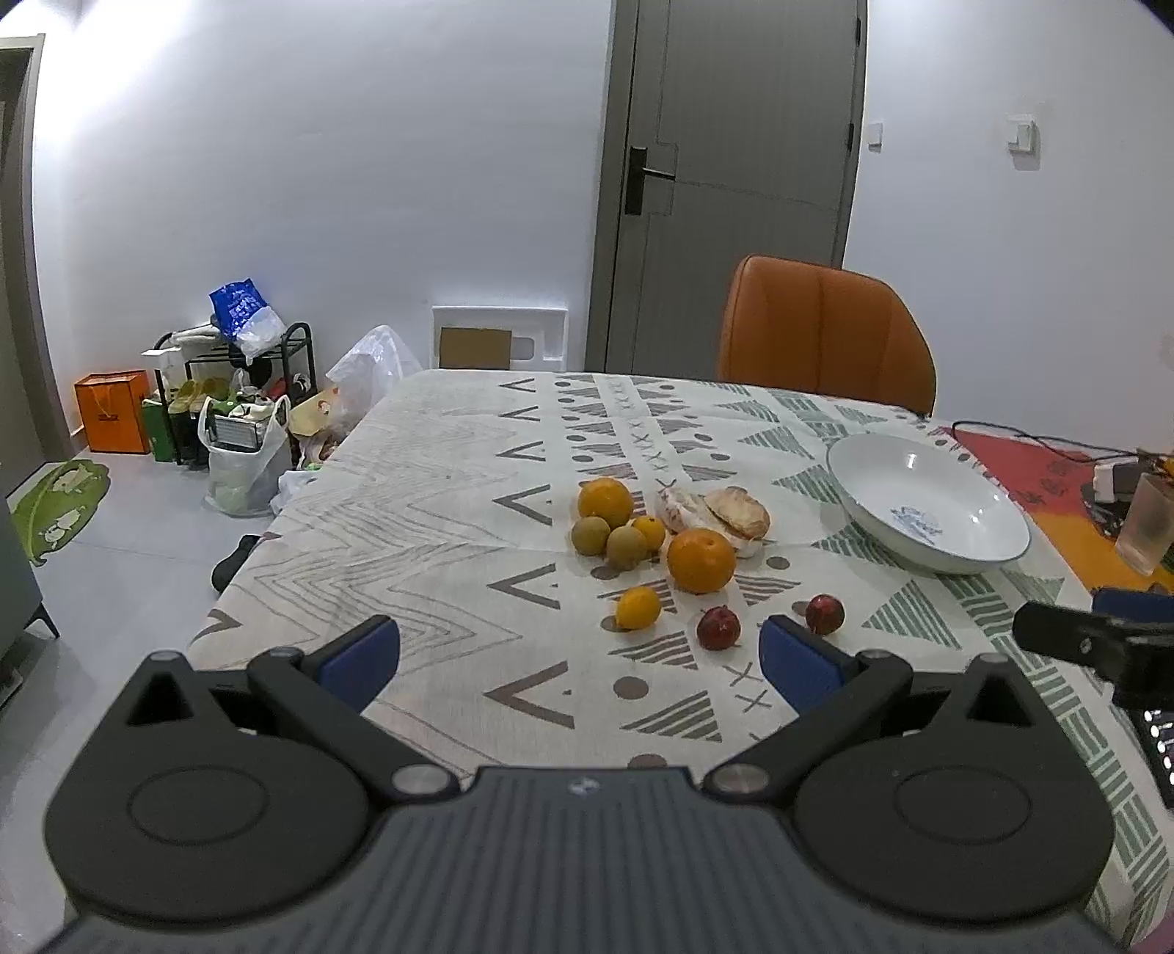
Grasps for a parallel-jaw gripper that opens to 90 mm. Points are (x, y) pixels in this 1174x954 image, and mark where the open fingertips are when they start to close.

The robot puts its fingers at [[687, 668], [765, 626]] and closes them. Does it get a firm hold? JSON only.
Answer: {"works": false, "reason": "slips"}

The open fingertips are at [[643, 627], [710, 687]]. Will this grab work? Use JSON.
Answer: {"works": false, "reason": "misses"}

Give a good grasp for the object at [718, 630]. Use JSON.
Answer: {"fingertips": [[681, 638], [747, 625]]}

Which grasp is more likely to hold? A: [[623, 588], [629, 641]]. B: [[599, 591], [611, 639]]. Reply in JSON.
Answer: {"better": "A", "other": "slips"}

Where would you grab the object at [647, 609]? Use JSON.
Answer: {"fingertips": [[633, 578], [641, 655]]}

